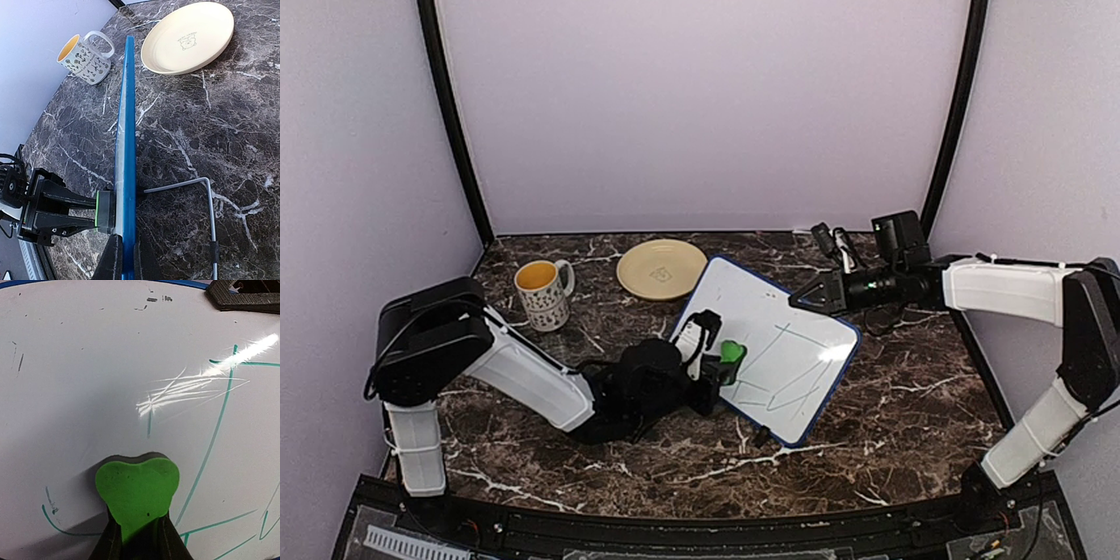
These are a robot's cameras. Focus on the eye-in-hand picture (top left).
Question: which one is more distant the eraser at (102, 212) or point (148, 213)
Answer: point (148, 213)

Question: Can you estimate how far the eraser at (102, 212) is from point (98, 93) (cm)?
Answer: approximately 35.5 centimeters

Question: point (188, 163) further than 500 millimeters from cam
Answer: nope

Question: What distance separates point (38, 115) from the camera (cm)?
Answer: approximately 73.5 centimeters

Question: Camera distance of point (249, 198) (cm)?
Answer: approximately 20.0 centimeters

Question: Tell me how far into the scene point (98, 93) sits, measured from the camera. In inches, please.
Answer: approximately 19.1 inches

